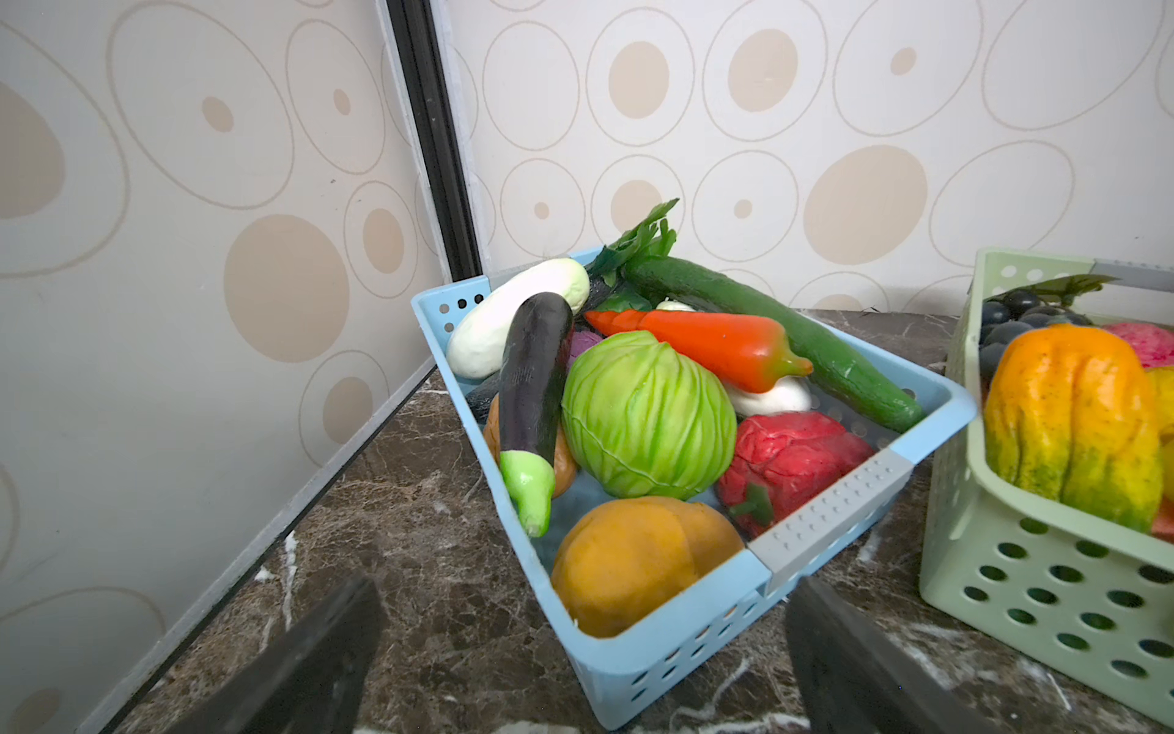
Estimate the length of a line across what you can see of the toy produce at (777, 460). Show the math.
Real span ≈ 7.3 cm
Edges: (721, 501), (833, 420)
Apparent span = √((833 − 721)² + (501 − 420)²) = 138 px
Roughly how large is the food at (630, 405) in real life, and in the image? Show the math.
Real span ≈ 8.9 cm
Edges: (579, 357), (712, 482)
Apparent span = √((712 − 579)² + (482 − 357)²) = 183 px
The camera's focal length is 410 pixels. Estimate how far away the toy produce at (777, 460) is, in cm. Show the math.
Distance from the camera = focal length × real span ÷ apparent span = 410 × 7.3 ÷ 138 = 21.7 cm
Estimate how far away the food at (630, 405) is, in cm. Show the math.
Distance from the camera = focal length × real span ÷ apparent span = 410 × 8.9 ÷ 183 = 19.9 cm
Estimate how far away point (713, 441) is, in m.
0.195
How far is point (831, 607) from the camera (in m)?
0.080
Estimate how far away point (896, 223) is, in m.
0.406
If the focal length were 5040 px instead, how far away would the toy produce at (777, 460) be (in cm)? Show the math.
Distance from the camera = focal length × real span ÷ apparent span = 5040 × 7.3 ÷ 138 = 266.6 cm
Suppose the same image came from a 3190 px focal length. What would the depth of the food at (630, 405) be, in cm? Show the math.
Distance from the camera = focal length × real span ÷ apparent span = 3190 × 8.9 ÷ 183 = 155.1 cm
